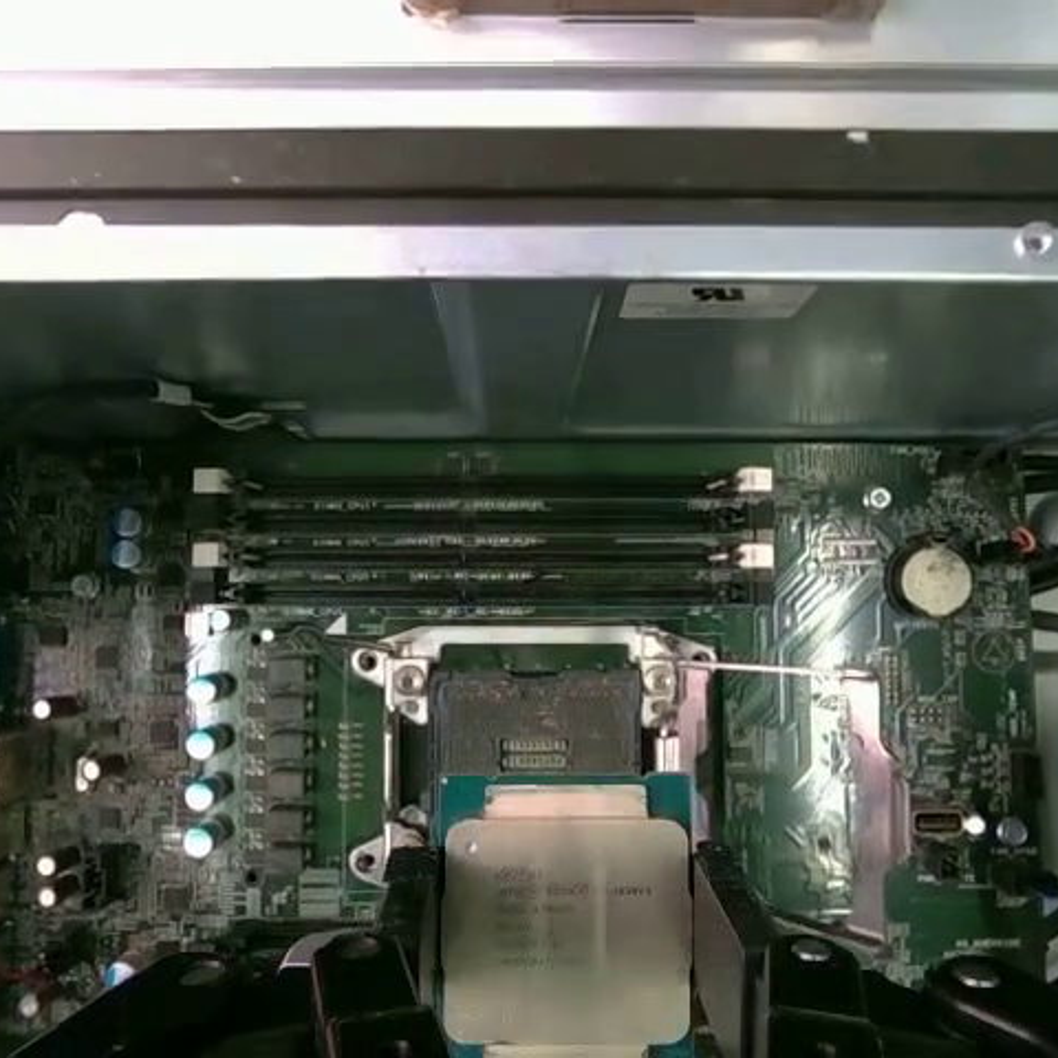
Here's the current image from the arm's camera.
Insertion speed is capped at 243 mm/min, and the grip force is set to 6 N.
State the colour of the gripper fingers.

Black

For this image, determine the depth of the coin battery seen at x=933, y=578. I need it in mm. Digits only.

245

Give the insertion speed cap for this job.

243 mm/min

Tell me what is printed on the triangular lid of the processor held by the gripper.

The lid is square, not triangular; it has faint lettering.

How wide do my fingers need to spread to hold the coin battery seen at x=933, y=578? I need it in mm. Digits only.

22

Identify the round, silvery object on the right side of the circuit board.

It is a coin cell battery in its holder.

